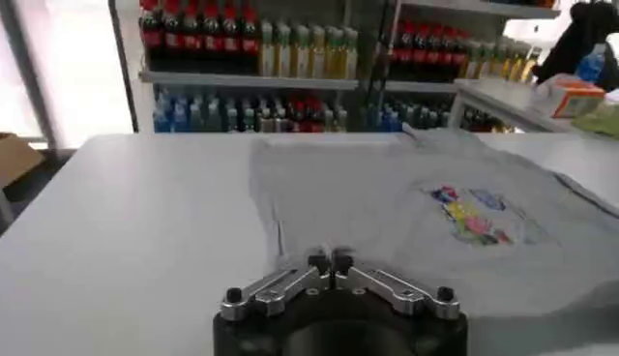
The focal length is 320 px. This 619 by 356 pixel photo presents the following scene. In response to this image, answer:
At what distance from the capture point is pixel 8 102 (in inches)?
67.20

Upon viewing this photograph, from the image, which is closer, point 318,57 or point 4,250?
point 4,250

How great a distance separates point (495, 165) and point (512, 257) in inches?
11.35

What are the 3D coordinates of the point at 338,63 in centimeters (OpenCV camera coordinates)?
(12.3, -51.2, 137.5)

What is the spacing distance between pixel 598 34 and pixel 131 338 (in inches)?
71.28

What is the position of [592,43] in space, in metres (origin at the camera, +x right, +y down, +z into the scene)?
(1.133, -0.559, 1.277)

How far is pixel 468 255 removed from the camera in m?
0.393

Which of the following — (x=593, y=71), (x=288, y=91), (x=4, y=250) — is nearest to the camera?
(x=4, y=250)

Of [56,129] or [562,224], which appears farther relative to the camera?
[56,129]

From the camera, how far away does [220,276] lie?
13.00 inches

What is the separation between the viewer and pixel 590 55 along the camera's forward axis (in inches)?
43.13

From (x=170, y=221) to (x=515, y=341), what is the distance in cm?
39.3

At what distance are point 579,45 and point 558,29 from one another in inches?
21.38

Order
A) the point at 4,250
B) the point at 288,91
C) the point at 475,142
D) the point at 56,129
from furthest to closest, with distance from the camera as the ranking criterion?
the point at 56,129 → the point at 288,91 → the point at 475,142 → the point at 4,250

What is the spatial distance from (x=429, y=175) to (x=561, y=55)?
1305 mm

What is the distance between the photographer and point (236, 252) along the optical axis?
361mm

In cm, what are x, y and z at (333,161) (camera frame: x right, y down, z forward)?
(4.1, -3.8, 57.7)

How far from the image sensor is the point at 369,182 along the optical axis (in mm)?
524

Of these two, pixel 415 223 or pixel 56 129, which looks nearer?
pixel 415 223

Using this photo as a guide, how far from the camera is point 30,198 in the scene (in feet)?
5.138

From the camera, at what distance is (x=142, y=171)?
489 millimetres

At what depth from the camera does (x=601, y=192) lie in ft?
1.897

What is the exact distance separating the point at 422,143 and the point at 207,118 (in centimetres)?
95.8
